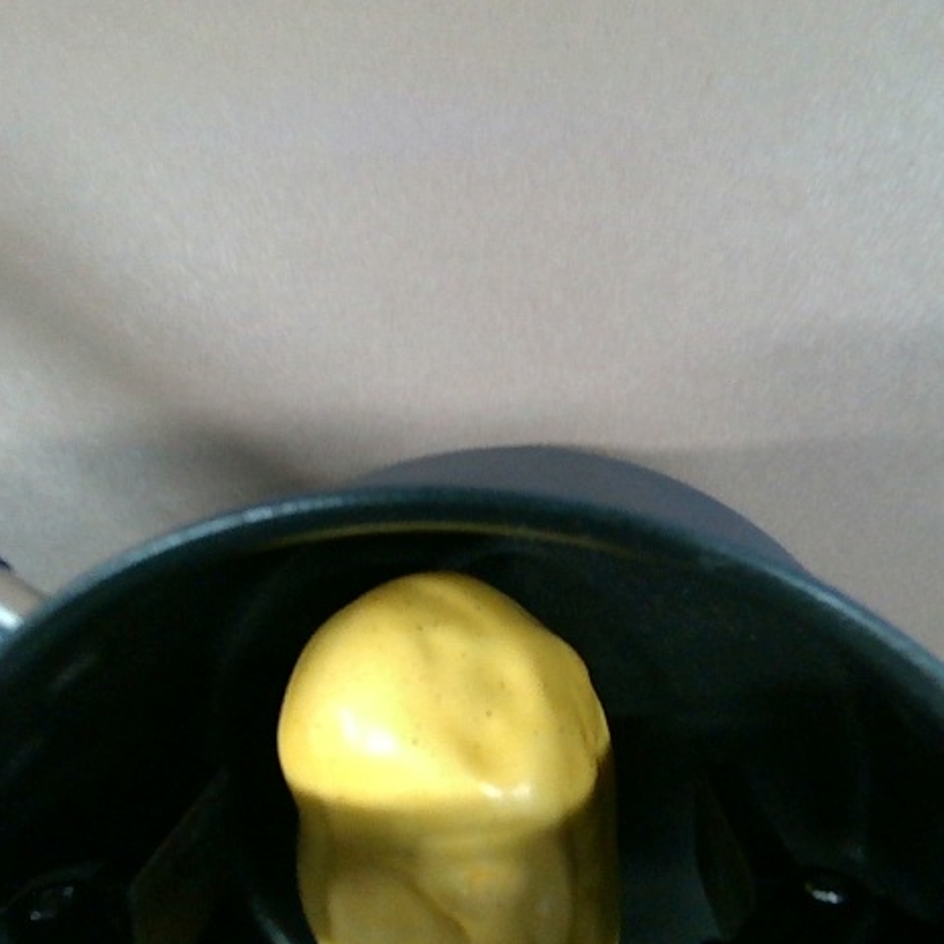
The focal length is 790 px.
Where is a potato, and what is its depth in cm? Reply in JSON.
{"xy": [444, 753], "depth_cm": 12.4}
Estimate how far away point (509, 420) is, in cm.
16.4
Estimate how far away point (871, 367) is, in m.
0.154
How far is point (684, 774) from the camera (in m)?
0.168
